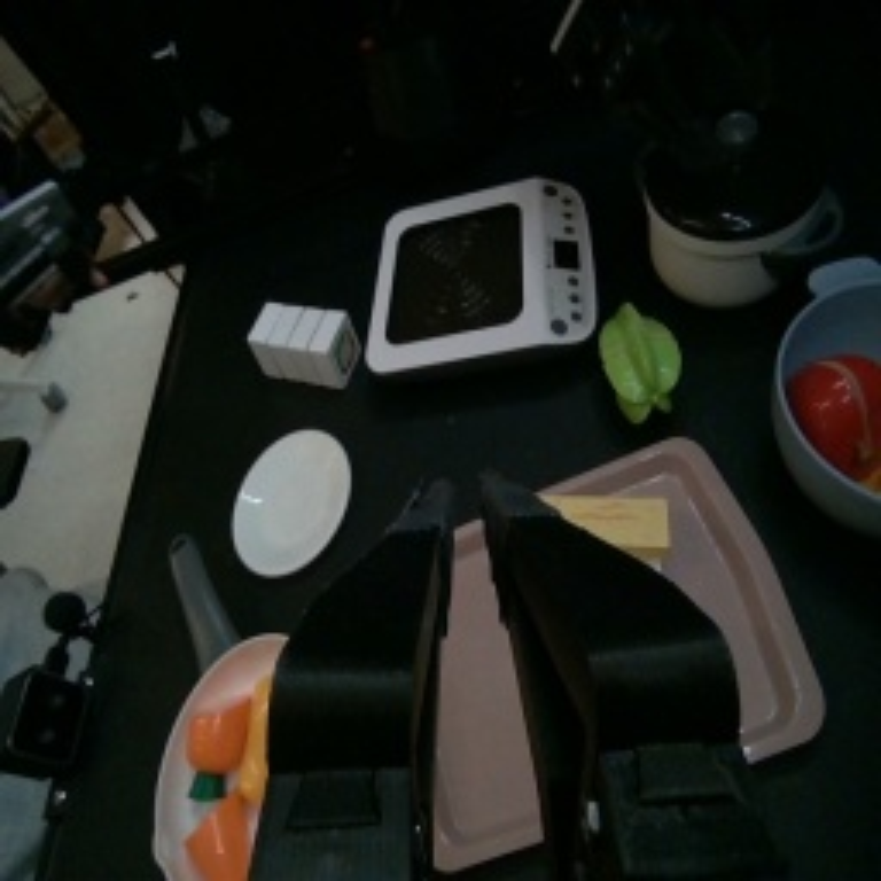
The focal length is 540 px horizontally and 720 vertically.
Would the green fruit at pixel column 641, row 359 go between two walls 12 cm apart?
Yes
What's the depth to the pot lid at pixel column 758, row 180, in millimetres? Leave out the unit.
357
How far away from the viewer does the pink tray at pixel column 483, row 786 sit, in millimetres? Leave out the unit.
296
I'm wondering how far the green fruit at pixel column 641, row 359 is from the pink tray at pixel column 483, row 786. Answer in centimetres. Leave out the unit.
22.3
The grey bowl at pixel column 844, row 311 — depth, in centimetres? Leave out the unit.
32.8
